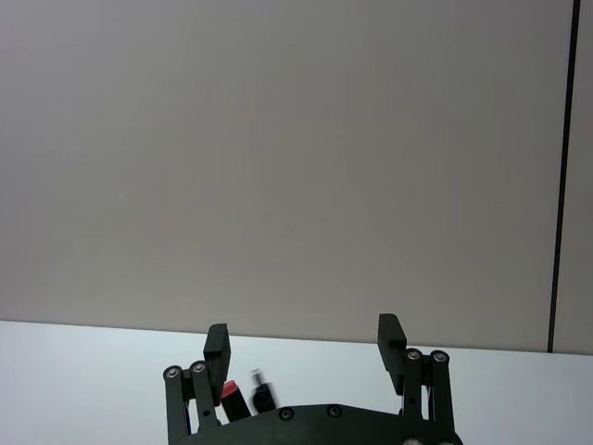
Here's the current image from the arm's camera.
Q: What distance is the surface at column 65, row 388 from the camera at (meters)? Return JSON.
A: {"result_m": 0.478}
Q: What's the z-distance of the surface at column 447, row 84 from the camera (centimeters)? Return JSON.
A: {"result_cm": 34.4}
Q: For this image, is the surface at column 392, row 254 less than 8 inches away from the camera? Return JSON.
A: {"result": false}
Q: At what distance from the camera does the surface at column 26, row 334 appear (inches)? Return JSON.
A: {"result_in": 23.8}
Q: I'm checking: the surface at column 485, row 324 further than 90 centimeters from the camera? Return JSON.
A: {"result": false}
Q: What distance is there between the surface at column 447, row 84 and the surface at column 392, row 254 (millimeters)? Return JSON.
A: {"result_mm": 188}
